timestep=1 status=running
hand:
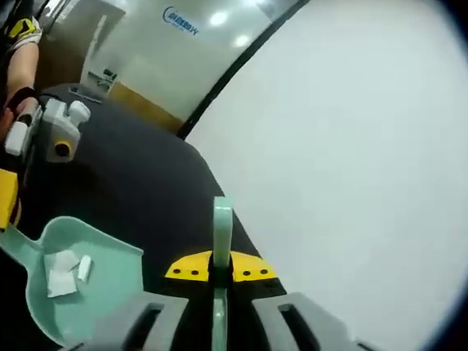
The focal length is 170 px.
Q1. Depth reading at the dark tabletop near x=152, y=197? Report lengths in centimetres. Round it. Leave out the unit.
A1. 30

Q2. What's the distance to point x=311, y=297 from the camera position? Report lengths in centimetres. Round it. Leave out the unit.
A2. 27

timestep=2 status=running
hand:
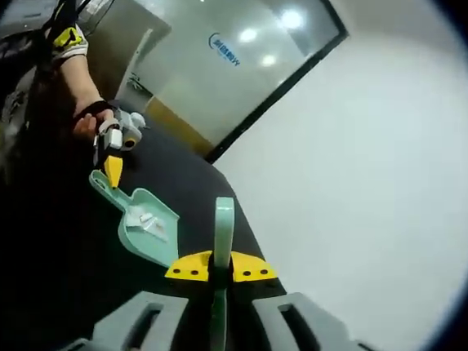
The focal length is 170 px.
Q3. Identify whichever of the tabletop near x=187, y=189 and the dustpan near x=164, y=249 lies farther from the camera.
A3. tabletop

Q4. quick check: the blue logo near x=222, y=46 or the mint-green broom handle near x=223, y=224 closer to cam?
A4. mint-green broom handle

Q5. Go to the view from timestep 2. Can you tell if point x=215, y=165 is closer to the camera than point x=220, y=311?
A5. nope

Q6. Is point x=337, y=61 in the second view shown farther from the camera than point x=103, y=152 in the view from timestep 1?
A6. yep

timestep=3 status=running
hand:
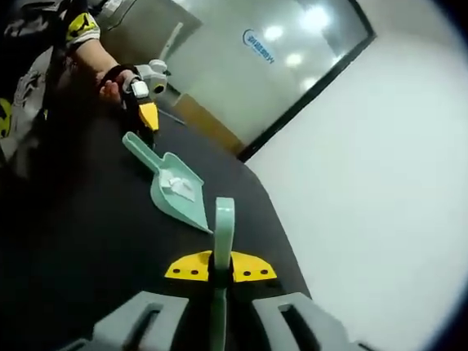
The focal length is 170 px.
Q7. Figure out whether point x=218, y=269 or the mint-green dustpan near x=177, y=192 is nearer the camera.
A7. point x=218, y=269

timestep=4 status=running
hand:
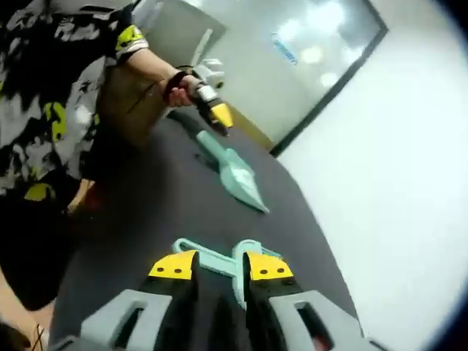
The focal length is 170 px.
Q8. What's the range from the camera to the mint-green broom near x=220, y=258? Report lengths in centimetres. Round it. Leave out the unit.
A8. 18

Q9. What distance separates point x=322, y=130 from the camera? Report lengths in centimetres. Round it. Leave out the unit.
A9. 93

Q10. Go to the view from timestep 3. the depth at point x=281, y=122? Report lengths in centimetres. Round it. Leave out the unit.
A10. 103

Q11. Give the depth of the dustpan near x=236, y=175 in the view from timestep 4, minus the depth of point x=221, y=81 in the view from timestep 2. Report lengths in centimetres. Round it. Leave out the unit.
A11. -58

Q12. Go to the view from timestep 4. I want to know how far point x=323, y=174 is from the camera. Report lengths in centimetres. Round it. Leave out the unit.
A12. 78

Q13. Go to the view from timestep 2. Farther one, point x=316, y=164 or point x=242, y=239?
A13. point x=316, y=164

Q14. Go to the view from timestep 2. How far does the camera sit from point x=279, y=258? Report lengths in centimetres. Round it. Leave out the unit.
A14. 53

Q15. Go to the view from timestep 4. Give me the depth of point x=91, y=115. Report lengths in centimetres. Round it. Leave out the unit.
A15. 30

